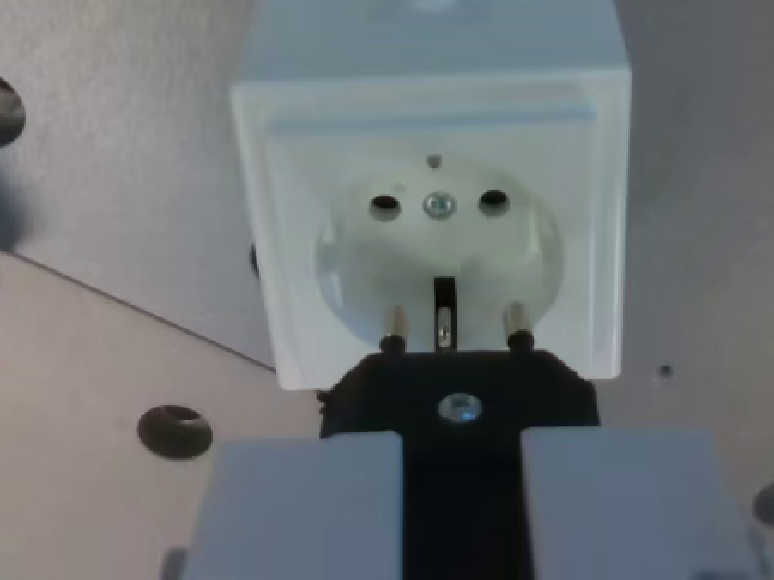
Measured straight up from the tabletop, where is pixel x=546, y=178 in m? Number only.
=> 0.049
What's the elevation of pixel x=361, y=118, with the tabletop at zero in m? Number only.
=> 0.047
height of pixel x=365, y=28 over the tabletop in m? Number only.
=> 0.026
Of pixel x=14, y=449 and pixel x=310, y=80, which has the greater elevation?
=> pixel x=310, y=80
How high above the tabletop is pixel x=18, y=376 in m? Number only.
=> 0.000
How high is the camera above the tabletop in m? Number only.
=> 0.185
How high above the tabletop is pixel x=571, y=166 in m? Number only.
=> 0.049
